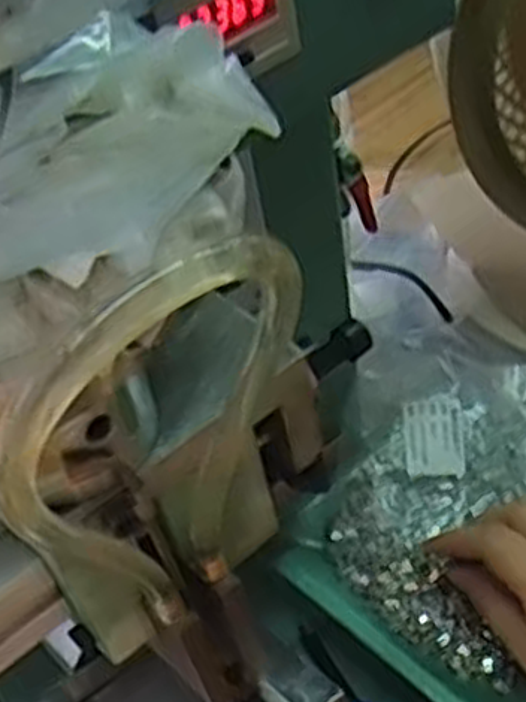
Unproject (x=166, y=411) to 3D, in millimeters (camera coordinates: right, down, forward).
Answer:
(-26, 18, 290)

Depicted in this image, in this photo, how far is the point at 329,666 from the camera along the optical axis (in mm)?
498

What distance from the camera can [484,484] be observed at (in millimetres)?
518

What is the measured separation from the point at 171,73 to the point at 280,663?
22.2 cm

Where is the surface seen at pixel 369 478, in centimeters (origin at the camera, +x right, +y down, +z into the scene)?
(5.6, 6.7, 52.7)

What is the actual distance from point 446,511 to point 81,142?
35.4 centimetres

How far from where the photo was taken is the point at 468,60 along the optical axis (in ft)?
1.723

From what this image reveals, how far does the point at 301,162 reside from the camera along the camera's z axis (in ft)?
1.402

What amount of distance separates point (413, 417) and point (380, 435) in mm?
19

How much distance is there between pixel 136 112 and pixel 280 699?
0.214 m

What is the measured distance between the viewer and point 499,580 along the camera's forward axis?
1.430 ft

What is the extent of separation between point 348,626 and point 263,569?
0.060 metres

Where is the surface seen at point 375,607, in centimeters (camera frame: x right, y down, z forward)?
(5.5, 12.6, 48.9)

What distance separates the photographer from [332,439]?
537 mm

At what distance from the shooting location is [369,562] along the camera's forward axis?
50.1 cm

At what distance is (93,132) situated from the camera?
19.5 centimetres

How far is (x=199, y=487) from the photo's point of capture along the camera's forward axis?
27.8 cm
